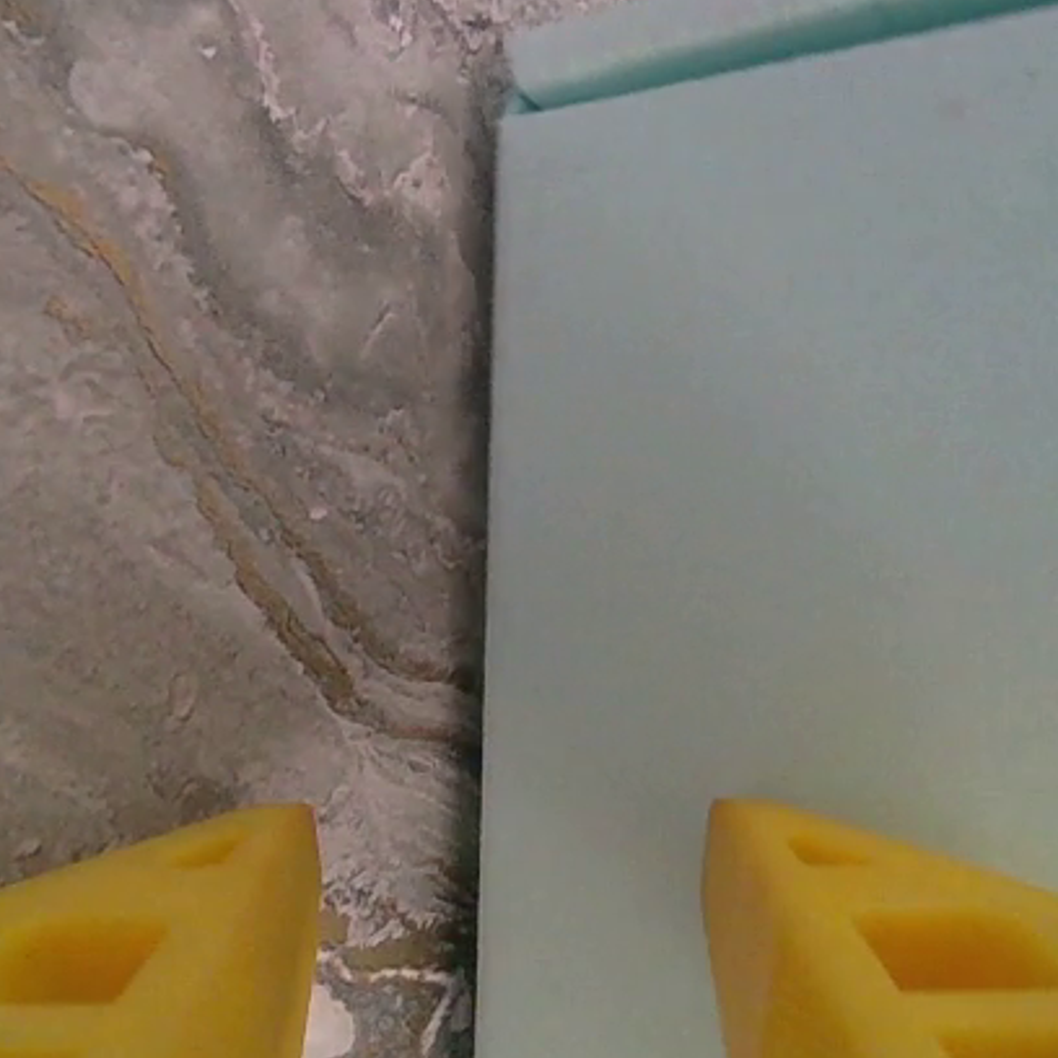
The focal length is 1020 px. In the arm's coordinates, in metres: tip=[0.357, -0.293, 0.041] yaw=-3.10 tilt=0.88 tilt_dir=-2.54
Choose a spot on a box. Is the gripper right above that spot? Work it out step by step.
Box: pixel (898, 452)
Going straight down, the gripper lands at: (355, 802)
Error right in the image ≈ 0.012 m
Error up in the image ≈ 0.038 m
Image right, in the arm's axes = (cos(yaw), sin(yaw)) = (cos(-3.10), sin(-3.10)) = (-0.999, -0.042)
Image up, in the arm's axes = (-sin(yaw), cos(yaw)) = (0.042, -0.999)
Move = error right · image right + error up · image up = 0.012 · (-0.999, -0.042) + 0.038 · (0.042, -0.999) = (-0.010, -0.038) m
Goal = tip + move = (0.357, -0.293) + (-0.010, -0.038) = (0.347, -0.331) m
Distance to move = √((-0.010)² + (-0.038)²) = 0.039 m
Lined up (within 0.02 m)? 0.039 ≥ 0.02, so no
